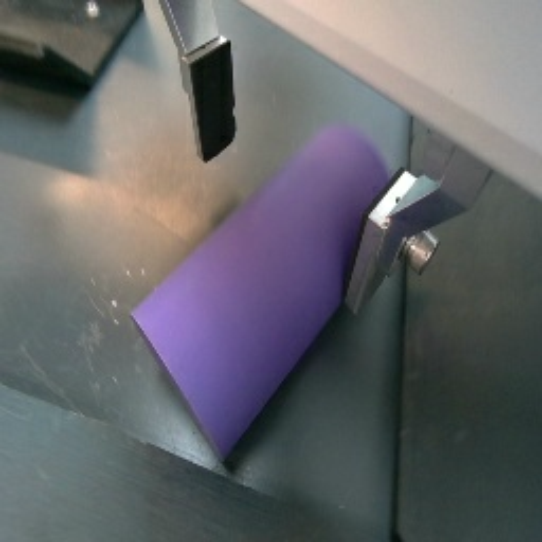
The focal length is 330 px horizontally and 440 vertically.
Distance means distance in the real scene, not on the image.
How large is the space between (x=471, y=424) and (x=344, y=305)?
2.46 inches

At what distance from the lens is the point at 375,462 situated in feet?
0.425

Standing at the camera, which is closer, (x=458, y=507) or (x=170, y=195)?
(x=458, y=507)

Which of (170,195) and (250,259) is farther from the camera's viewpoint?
(170,195)

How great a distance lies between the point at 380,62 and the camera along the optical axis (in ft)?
0.225

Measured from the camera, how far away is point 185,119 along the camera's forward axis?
0.680 ft

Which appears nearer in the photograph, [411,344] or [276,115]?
[411,344]

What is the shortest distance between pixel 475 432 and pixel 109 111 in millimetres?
228

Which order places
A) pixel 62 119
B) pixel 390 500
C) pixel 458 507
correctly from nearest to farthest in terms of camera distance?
pixel 458 507 → pixel 390 500 → pixel 62 119

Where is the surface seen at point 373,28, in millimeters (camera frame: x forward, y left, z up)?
(67, -22, 37)

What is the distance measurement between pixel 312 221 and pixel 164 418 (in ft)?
0.276

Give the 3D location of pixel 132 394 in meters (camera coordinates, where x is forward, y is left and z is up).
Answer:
(0.138, 0.056, -0.039)

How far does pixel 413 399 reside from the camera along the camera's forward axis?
127 mm

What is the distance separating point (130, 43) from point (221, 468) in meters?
0.229

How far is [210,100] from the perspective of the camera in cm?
15.1

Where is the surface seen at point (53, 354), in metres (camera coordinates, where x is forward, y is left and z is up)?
(0.144, 0.093, -0.028)

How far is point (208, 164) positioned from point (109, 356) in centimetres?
9.6

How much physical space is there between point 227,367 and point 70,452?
60mm

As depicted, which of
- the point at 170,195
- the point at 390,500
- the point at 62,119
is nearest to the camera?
the point at 390,500

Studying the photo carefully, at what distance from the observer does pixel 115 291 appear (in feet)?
0.517

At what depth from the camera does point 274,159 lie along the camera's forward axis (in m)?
0.195

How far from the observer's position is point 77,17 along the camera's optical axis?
9.36 inches

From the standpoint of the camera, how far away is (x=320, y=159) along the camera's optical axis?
5.02 inches
